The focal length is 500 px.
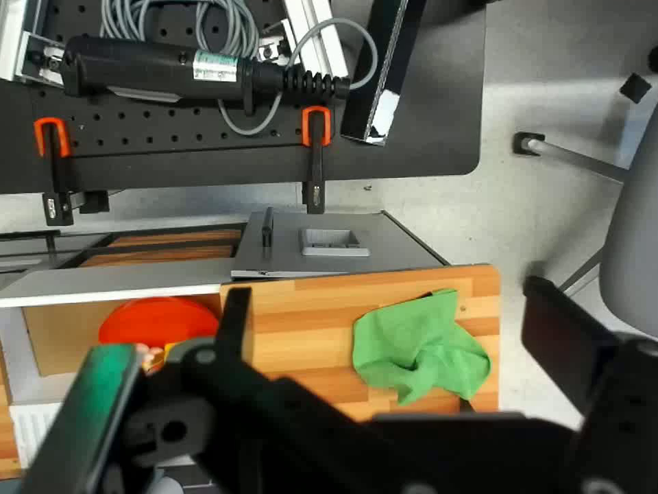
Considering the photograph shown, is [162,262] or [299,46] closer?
[299,46]

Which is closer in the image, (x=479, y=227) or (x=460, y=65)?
(x=460, y=65)

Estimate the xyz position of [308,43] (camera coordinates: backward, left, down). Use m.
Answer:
(-0.563, 0.024, -0.227)

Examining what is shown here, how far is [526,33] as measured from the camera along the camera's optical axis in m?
1.227

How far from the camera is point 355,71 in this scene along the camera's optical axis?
1.953ft

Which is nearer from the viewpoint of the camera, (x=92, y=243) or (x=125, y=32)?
(x=125, y=32)

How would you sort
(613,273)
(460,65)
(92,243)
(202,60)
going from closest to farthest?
1. (202,60)
2. (460,65)
3. (613,273)
4. (92,243)

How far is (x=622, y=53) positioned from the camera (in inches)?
49.32

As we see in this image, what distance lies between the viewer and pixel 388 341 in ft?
2.245

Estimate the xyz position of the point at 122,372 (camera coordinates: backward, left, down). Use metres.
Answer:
(-0.103, 0.043, 0.026)

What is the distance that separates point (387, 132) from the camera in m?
0.603

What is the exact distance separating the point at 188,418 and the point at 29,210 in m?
1.318

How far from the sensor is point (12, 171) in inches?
22.54

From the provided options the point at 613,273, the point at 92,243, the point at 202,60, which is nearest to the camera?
the point at 202,60

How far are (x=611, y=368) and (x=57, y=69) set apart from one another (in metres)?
0.593

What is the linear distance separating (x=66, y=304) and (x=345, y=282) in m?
0.458

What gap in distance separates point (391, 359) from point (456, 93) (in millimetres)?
355

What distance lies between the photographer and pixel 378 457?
74mm

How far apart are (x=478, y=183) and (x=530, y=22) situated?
1.293 ft

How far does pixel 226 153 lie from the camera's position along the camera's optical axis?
594 millimetres

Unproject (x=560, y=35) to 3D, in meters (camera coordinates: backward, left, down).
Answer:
(-1.233, -0.553, -0.508)

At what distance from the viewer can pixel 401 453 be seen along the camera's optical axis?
0.077 metres

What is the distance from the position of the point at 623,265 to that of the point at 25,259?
1106mm
